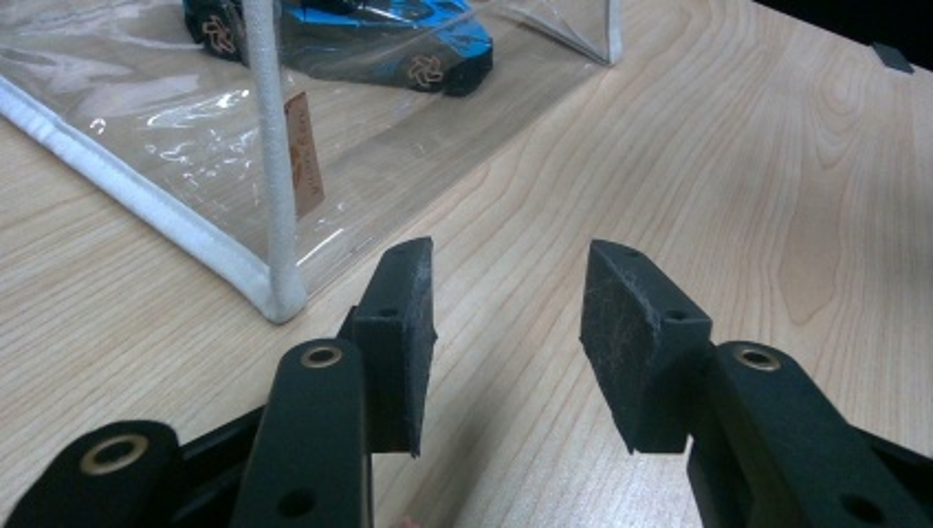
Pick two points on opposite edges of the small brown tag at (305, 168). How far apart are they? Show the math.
Real size ≈ 3.9 cm
Edge pixels: (297, 96), (310, 209)
Apparent size = √((310 − 297)² + (209 − 96)²) = 114 px
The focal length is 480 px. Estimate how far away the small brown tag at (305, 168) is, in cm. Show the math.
Distance = focal length × real size / apparent size = 480 × 3.9 / 114 = 16.4 cm
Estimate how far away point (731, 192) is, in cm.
22.0
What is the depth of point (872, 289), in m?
0.19
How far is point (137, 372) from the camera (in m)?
0.12
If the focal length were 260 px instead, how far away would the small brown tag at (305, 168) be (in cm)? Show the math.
Distance = focal length × real size / apparent size = 260 × 3.9 / 114 = 8.9 cm
